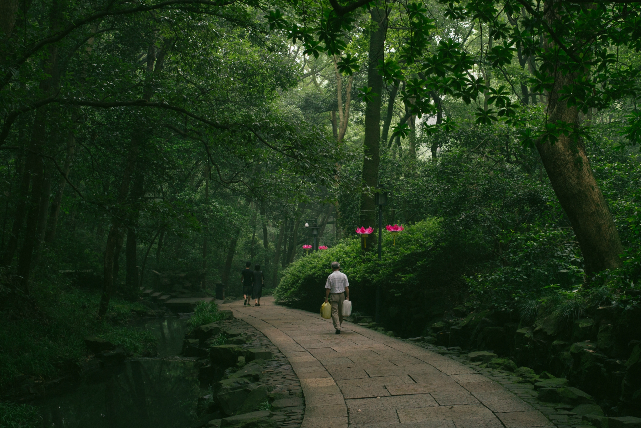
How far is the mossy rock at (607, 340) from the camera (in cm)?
523.4
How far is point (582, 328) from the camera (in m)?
5.734
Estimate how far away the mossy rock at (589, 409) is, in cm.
457.8
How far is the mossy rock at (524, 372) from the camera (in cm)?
600.0
